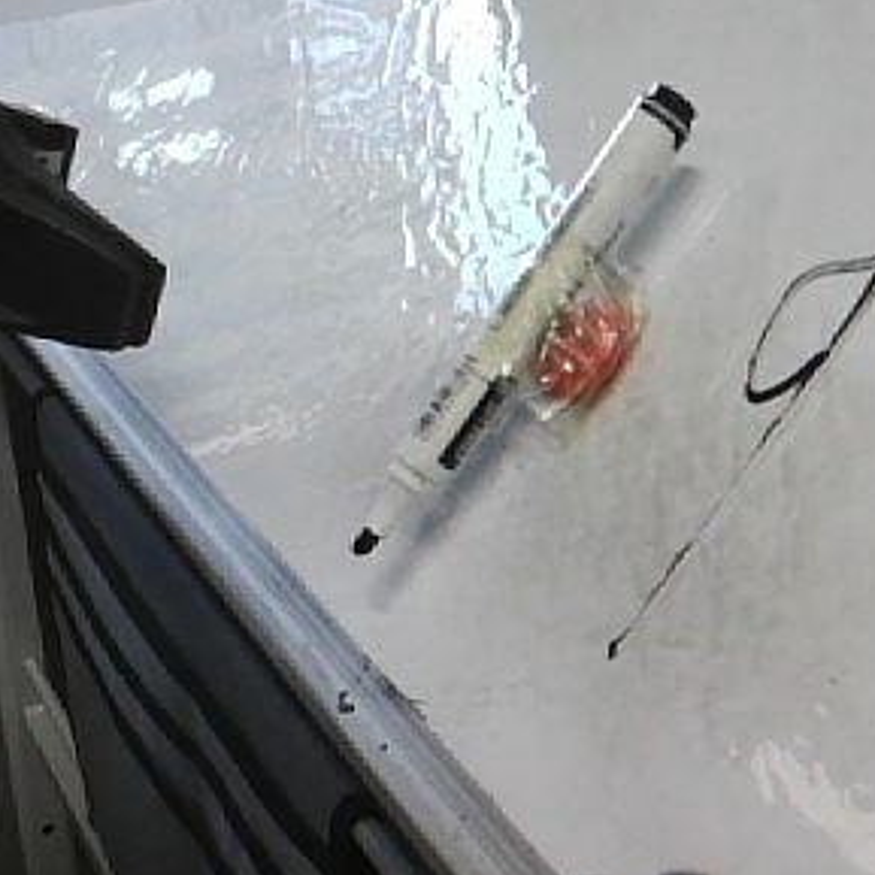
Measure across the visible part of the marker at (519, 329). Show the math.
True span ≈ 14.1 cm
Opposite edges: (367, 553), (680, 95)
Span in the image = sqrt((680 - 367)^2 + (553 - 95)^2) = 555 px
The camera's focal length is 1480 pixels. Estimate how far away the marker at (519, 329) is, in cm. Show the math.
Distance from the camera = focal length * true span / span in the image = 1480 * 14.1 / 555 = 37.6 cm
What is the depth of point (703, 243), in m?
0.367
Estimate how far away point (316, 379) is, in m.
0.450
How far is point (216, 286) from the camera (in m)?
0.515
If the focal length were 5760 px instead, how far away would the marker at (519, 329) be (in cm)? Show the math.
Distance from the camera = focal length * true span / span in the image = 5760 * 14.1 / 555 = 146.3 cm
